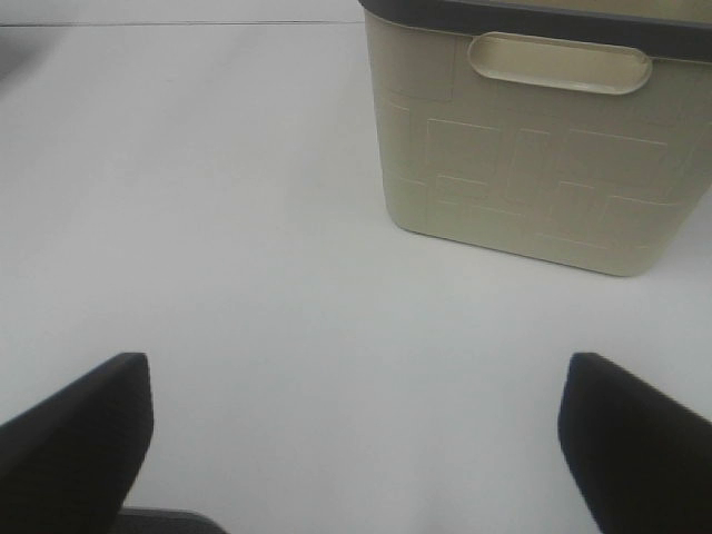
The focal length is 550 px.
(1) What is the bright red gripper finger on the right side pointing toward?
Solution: The gripper finger on the right is not red; it is black.
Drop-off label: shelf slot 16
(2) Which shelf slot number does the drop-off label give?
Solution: The label gives shelf slot 16.
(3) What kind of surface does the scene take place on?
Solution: A plain white tabletop
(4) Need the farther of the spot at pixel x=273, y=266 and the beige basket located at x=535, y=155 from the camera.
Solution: the spot at pixel x=273, y=266
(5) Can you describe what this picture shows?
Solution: A beige plastic bin with a dark rim sits on a white surface, with two dark gripper fingers visible at the lower edges.
